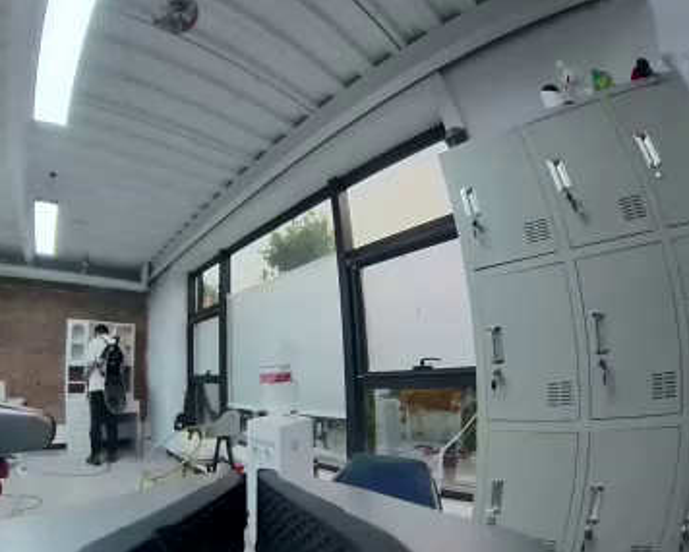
| the chair at (393, 481) camera distance | 0.90 m. |
| the spot at pixel (467, 365) camera distance | 1.65 m. |
| the spot at pixel (208, 310) camera distance | 3.42 m. |
| the spot at pixel (225, 210) camera distance | 2.79 m. |
